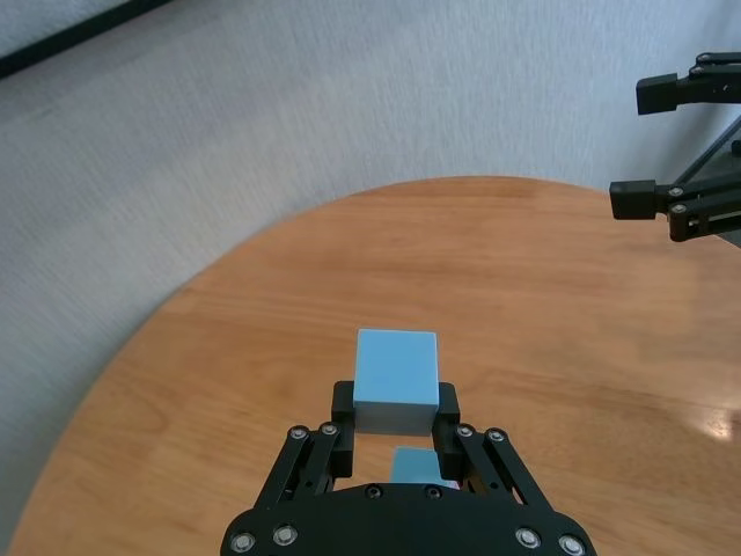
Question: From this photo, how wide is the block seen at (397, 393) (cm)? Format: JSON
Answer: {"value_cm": 2.9}

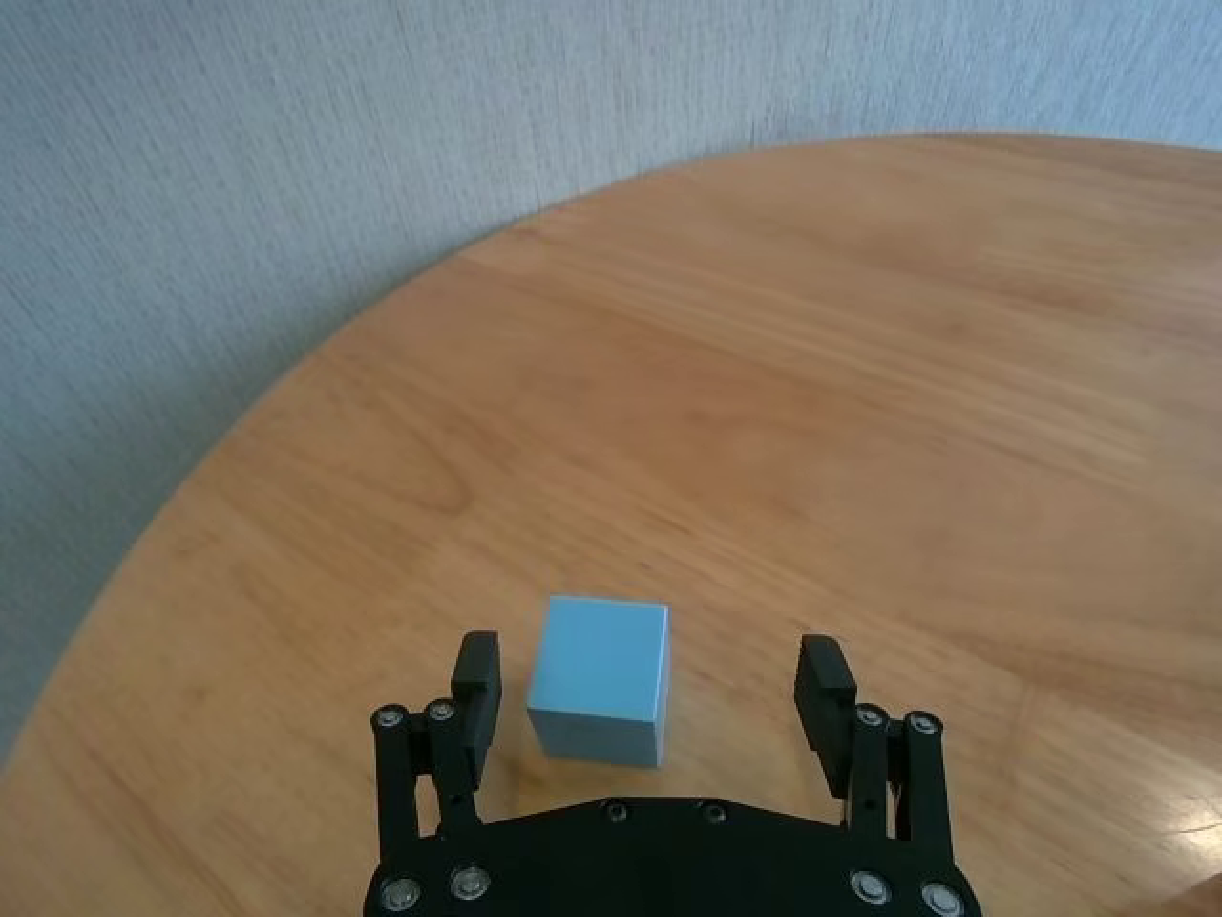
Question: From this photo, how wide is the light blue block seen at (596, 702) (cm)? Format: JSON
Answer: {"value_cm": 3.1}

